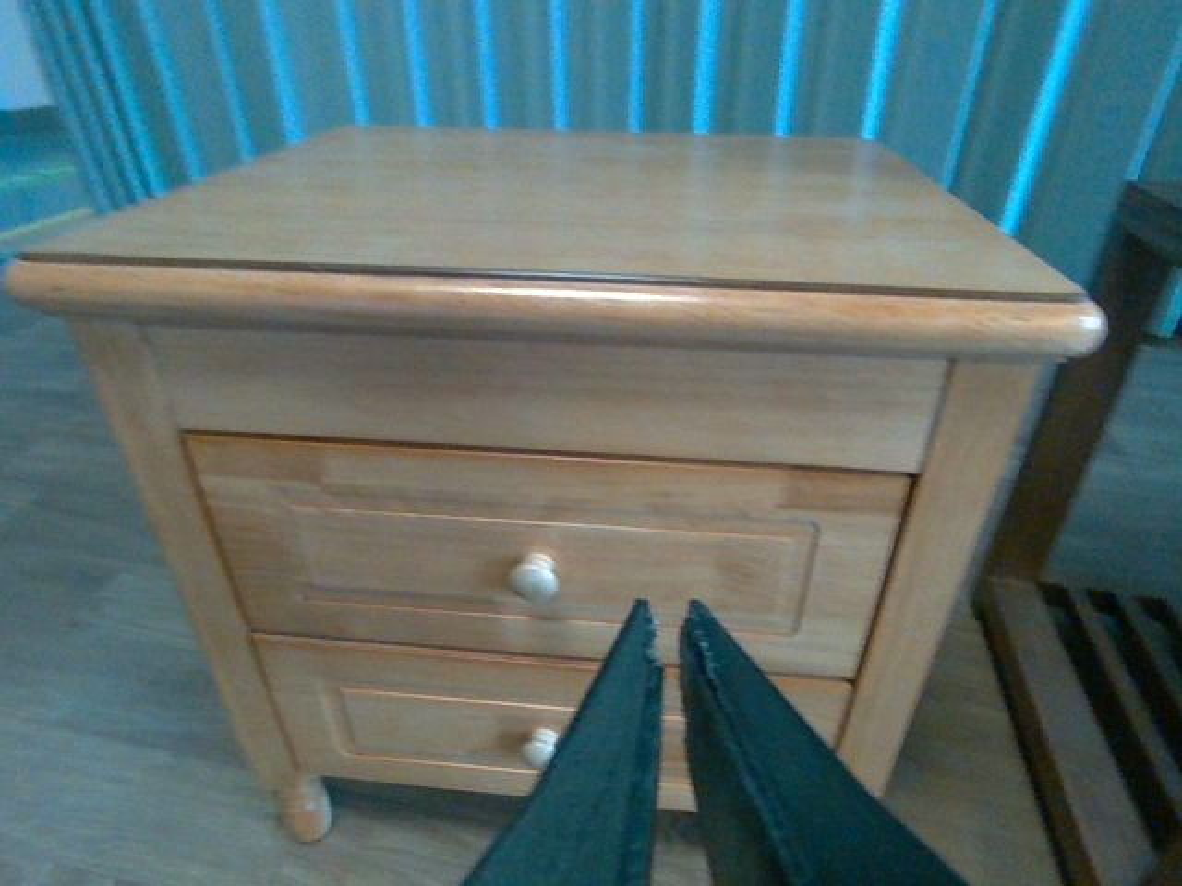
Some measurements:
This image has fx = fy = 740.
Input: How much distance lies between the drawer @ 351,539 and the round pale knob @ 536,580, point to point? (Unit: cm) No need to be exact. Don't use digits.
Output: Eleven centimetres
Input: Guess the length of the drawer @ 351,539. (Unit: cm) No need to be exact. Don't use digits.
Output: Thirty-six centimetres
